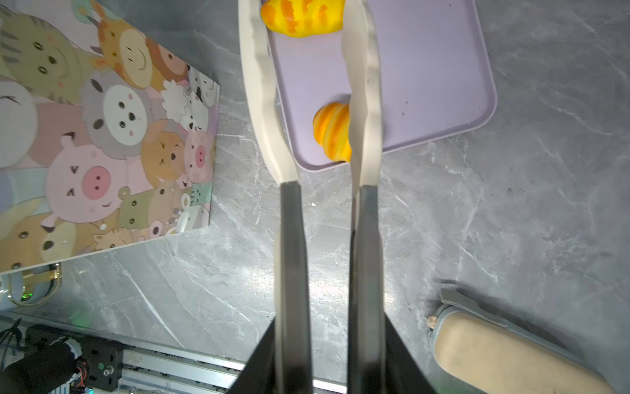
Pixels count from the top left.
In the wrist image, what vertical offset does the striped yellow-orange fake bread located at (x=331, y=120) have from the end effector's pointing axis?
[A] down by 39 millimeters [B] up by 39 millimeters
B

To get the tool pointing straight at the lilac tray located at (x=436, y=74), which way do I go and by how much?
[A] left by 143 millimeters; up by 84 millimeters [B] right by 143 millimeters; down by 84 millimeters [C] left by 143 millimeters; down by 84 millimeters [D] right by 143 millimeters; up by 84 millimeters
D

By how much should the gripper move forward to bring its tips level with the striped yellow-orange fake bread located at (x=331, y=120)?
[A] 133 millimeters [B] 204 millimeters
B

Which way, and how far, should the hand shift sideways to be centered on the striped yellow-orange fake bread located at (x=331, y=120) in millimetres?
Right by 5 millimeters.

